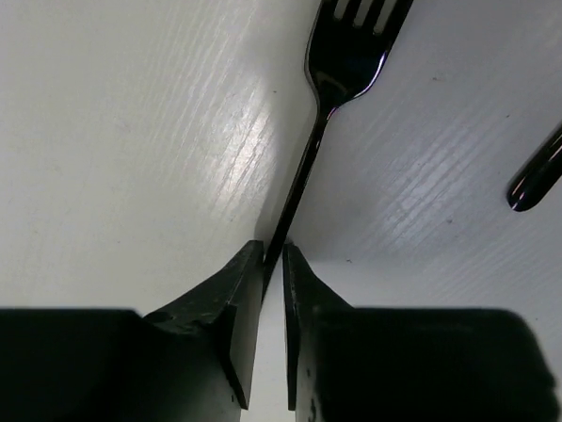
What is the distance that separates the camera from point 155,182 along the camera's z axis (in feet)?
0.472

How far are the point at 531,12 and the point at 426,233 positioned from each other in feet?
0.243

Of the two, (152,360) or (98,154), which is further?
(98,154)

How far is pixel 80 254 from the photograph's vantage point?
0.561 feet

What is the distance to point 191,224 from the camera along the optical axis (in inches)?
5.97

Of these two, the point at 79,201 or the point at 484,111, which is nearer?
the point at 484,111

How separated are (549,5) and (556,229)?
0.241ft

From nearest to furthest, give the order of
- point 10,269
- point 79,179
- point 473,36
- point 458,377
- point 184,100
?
point 458,377 < point 473,36 < point 184,100 < point 79,179 < point 10,269

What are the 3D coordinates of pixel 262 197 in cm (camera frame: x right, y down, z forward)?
(-0.7, -0.5, 14.0)

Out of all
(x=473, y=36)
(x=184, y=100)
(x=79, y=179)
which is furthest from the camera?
(x=79, y=179)

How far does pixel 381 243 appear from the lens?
142mm

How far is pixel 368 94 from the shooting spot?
11.5 cm

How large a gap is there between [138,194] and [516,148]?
0.136m

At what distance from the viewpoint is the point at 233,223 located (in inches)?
5.82

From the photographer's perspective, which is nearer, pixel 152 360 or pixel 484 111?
pixel 152 360

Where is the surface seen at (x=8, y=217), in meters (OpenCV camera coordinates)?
(-0.123, 0.003, 0.166)

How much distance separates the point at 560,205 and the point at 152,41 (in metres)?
0.145

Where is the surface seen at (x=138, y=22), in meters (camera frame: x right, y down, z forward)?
(-0.044, -0.059, 0.115)

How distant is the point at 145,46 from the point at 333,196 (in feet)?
0.263

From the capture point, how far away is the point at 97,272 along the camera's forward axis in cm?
17.5

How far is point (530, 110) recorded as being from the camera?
10.9cm

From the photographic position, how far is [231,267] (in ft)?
0.370

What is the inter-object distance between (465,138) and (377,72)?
3.6 cm
